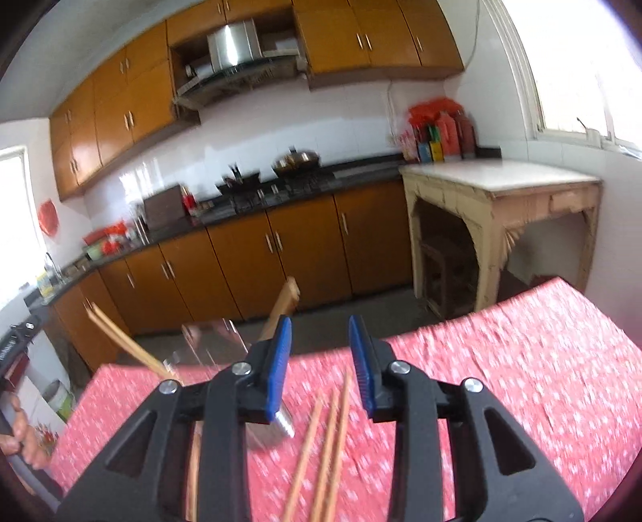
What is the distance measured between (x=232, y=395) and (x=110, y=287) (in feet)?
6.764

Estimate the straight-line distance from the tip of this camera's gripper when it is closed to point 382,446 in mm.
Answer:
220

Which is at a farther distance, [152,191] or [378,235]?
[152,191]

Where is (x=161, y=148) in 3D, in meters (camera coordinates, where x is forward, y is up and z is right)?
(1.534, 0.914, -1.284)

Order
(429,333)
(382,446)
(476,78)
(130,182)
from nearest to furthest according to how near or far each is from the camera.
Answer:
(382,446) < (429,333) < (476,78) < (130,182)

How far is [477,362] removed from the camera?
29.5 centimetres

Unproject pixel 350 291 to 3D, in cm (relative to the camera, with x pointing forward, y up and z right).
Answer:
(149.4, -18.0, 18.2)

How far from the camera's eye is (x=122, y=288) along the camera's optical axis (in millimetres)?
1389

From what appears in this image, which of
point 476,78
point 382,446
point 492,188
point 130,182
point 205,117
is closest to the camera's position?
point 382,446

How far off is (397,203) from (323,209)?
0.404 m

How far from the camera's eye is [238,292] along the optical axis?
1.449 metres

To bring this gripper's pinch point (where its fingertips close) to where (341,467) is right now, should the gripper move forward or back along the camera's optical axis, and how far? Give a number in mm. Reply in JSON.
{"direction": "forward", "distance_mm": 82}

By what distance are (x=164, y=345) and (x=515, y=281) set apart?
2472mm

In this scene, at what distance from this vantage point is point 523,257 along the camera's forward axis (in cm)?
119.4

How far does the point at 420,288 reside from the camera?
1.386m

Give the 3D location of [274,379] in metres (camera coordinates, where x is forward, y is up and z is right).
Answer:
(0.076, -0.040, -0.016)

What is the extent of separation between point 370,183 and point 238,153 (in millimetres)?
1018

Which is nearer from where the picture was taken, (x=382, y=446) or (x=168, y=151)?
(x=382, y=446)

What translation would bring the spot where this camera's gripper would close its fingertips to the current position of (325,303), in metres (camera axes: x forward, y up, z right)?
(1.388, -0.221, 0.030)

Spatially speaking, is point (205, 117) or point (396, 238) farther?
point (205, 117)

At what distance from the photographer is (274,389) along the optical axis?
7.4 cm

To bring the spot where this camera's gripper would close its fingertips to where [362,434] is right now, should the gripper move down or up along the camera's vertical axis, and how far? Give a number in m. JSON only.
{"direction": "down", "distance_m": 0.177}

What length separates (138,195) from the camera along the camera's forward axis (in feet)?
5.444

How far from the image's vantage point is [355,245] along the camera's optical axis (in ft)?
4.483

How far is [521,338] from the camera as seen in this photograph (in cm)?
29.5

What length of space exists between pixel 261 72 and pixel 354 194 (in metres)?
0.967

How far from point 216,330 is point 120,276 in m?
1.691
